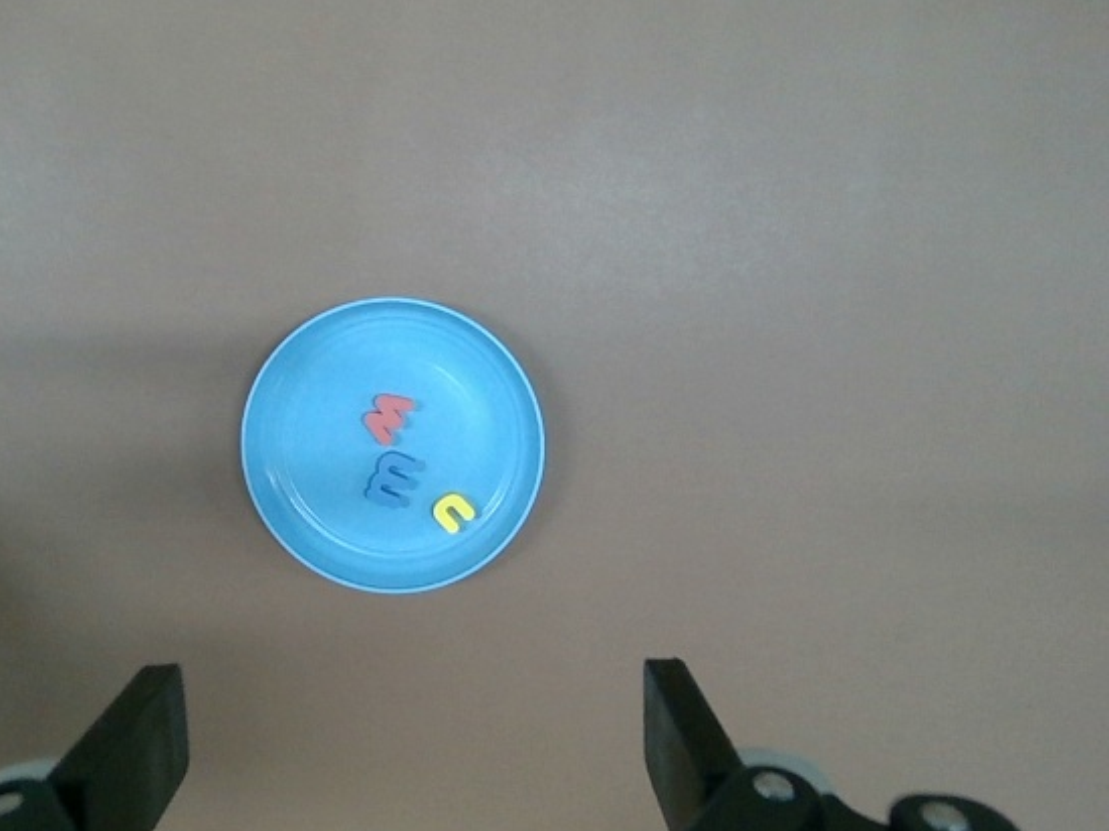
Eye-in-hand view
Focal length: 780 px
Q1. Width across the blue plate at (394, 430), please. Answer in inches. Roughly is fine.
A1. Looks like 8 in.

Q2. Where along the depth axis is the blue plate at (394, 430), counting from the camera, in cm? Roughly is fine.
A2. About 53 cm.

